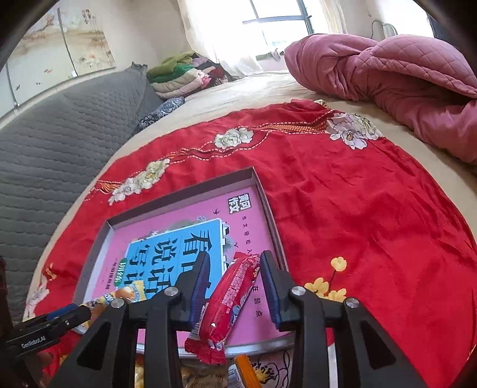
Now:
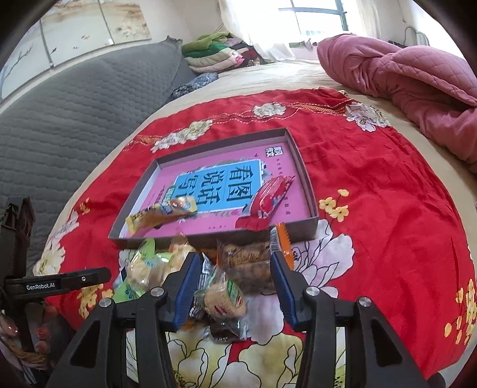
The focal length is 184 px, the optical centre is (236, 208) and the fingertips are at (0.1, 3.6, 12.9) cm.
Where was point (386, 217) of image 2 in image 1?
[400, 295]
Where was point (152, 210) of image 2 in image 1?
[100, 304]
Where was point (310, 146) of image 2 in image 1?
[287, 191]
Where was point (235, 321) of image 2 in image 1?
out of view
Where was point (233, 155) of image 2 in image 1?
[189, 212]
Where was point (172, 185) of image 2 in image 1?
[124, 258]
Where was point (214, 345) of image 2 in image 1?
out of view
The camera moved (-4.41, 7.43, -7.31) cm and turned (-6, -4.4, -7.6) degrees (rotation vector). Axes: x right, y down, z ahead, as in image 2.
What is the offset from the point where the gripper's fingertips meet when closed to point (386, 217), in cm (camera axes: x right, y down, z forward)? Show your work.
Same point in image 1: (400, 295)
Lens distortion: too large to triangulate
Depth ≈ 16.9 cm
Right of the camera ≈ 18.4 cm
Down from the camera ≈ 1.0 cm
From the fingertips = (right, down, depth) - fingertips = (18.4, 1.0, 16.9) - (0.1, 3.6, 12.9) = (18.3, -2.6, 4.0) cm
Between the fingers? no
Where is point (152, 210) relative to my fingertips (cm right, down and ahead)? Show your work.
Same point in image 1: (100, 304)
Lens distortion: too large to triangulate
Depth ≈ 24.8 cm
Right of the camera ≈ -12.2 cm
Down from the camera ≈ 0.2 cm
From the fingertips = (right, down, depth) - fingertips = (-12.2, 0.2, 24.8) - (0.1, 3.6, 12.9) = (-12.3, -3.4, 11.9) cm
Between the fingers? no
